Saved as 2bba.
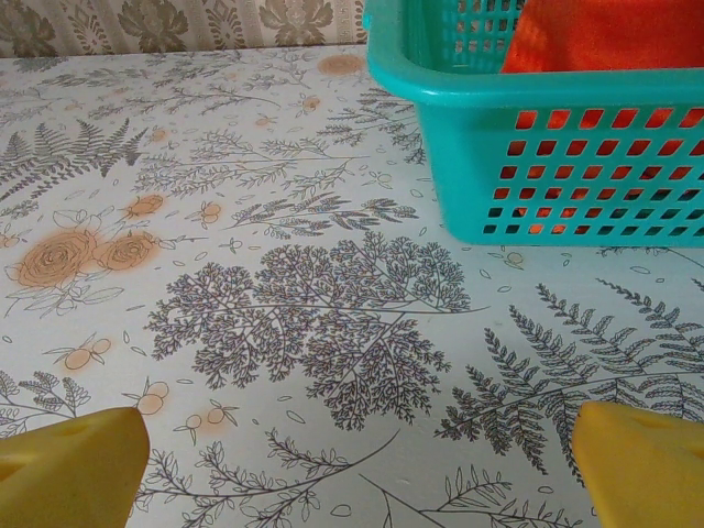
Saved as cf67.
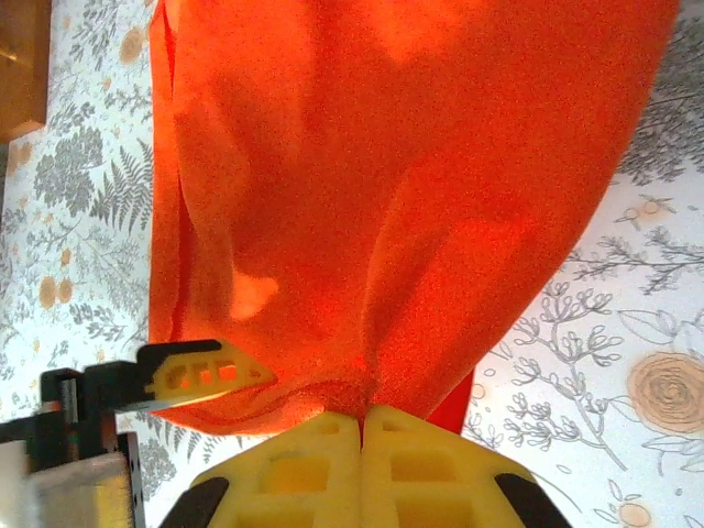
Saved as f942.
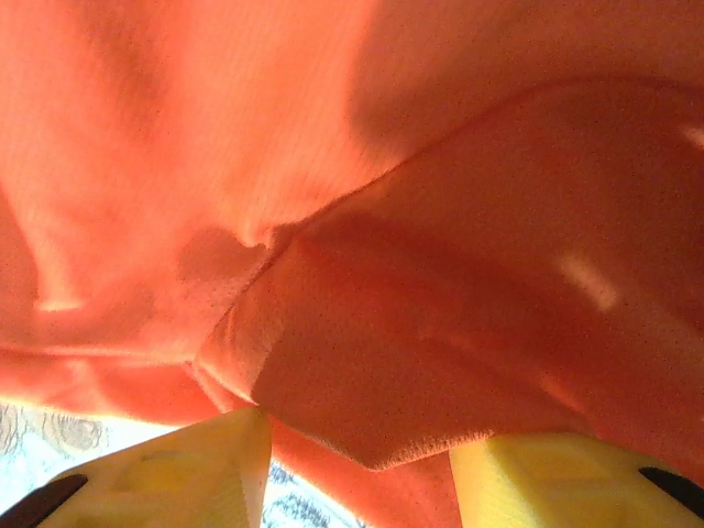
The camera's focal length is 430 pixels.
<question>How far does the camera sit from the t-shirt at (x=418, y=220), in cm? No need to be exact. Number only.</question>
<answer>9</answer>
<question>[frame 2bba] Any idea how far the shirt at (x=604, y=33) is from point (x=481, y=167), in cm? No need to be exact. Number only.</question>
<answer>11</answer>
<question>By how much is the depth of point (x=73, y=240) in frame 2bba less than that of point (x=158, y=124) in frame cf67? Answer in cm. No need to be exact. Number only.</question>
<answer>14</answer>
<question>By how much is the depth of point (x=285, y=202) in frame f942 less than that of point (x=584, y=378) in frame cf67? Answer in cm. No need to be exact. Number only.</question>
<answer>14</answer>
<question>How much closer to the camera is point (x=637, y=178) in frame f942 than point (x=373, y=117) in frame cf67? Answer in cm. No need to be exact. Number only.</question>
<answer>20</answer>
